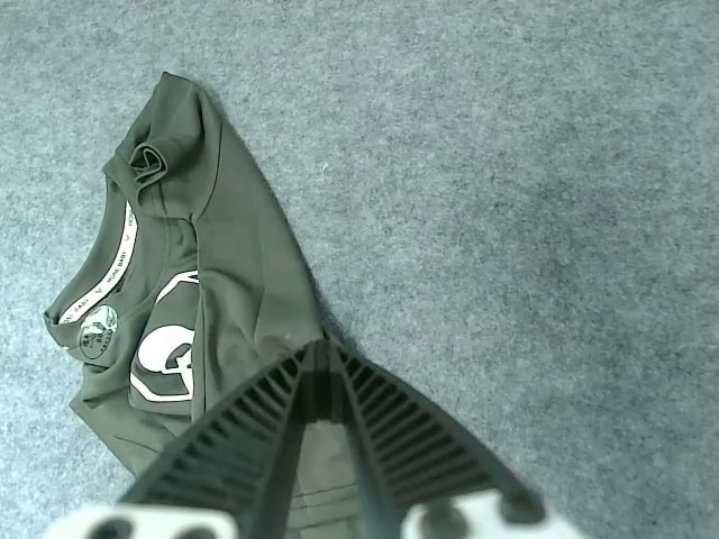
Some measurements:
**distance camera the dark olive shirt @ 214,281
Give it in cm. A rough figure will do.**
Looks like 33 centimeters.

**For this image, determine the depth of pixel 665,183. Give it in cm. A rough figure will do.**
It's about 31 centimeters away.

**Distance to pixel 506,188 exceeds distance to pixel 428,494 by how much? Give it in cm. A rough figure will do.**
Approximately 24 centimeters.

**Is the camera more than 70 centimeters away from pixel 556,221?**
no

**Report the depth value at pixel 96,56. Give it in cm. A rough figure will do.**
40 centimeters or so.

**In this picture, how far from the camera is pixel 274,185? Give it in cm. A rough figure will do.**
About 35 centimeters.

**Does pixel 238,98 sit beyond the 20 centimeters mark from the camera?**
yes

